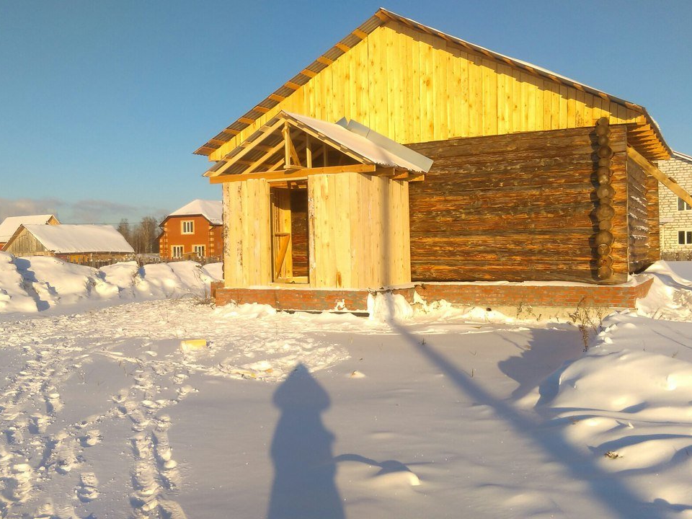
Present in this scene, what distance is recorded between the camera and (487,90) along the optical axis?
13863mm

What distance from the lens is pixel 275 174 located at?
13.3 metres

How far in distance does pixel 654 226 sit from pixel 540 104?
9.40m

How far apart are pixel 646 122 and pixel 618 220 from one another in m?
2.04

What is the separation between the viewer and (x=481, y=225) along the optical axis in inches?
557

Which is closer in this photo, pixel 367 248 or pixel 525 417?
pixel 525 417

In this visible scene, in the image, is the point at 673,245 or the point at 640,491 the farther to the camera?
the point at 673,245

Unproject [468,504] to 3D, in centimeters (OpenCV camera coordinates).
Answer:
(75, 151, 379)

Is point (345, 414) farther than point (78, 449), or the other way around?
point (345, 414)

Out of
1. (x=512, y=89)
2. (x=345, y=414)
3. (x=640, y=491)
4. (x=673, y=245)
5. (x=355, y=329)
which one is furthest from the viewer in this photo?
(x=673, y=245)

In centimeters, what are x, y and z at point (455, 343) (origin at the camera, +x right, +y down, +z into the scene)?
(176, 136, 998)

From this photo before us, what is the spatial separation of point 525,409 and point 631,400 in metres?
0.92

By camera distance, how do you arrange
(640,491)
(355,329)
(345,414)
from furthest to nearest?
(355,329), (345,414), (640,491)

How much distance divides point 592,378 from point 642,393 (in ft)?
1.63

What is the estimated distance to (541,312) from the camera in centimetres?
1328

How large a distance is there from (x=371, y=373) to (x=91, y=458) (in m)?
3.89

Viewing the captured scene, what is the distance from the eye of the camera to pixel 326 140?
12.2 m

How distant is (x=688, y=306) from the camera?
14.8 metres

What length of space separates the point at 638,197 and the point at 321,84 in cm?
895

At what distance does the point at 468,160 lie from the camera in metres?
14.2

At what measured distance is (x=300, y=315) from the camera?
12.7m

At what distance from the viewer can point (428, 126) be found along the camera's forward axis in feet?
47.6

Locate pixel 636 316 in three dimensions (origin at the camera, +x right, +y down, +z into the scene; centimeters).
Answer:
(447, 88, 966)
